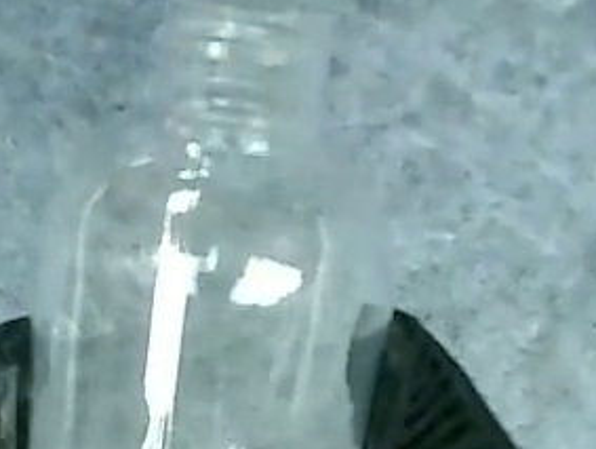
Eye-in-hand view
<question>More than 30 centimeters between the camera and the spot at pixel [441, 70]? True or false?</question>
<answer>false</answer>
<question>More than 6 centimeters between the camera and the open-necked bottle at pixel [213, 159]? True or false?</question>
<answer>true</answer>
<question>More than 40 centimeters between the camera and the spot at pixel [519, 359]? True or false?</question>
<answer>false</answer>
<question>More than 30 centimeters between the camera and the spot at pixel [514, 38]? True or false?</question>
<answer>false</answer>
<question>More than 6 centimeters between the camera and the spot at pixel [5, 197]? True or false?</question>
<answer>true</answer>
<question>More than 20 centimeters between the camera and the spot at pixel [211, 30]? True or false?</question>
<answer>false</answer>
